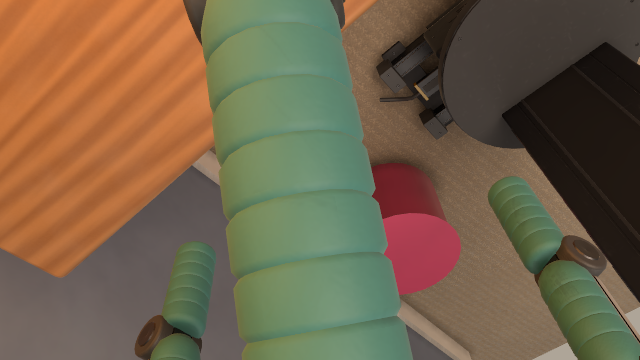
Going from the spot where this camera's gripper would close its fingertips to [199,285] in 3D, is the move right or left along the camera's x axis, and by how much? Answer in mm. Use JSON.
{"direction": "left", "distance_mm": 47}

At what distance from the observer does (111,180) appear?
46.9cm

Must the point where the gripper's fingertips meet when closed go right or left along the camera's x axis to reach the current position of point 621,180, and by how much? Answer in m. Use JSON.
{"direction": "right", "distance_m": 0.506}

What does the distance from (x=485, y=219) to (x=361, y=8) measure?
142.3 centimetres

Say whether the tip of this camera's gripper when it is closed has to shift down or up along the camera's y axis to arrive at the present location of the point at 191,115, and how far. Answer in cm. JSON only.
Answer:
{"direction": "up", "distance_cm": 4.5}

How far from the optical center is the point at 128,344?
0.869 metres

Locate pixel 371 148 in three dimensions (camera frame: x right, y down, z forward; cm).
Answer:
(15.3, -9.3, 148.0)

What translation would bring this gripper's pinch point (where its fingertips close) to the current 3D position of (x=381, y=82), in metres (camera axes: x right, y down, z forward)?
(0.163, -0.253, 1.178)

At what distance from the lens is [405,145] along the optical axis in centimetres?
148.2

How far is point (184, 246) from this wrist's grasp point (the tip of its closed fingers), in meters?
0.070

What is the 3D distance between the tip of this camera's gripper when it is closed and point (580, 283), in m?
0.089

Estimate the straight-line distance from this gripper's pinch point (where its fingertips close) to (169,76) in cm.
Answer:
27.8

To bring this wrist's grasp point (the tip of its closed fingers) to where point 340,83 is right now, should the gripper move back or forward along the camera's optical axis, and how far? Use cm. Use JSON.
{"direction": "back", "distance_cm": 12.4}

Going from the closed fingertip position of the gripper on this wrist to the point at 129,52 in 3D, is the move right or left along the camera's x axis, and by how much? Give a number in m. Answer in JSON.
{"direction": "left", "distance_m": 0.155}

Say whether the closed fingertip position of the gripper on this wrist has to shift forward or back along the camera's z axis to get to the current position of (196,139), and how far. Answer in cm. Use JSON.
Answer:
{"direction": "forward", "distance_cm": 27.3}

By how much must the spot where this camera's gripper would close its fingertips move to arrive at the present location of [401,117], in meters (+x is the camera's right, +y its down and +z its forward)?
(0.229, -0.167, 1.248)

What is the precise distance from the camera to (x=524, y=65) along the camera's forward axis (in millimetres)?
1079

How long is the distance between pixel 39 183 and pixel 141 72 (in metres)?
0.158

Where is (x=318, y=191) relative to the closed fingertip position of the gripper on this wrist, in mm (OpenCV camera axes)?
(-4, 12, -130)

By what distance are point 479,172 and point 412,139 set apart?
0.263 m
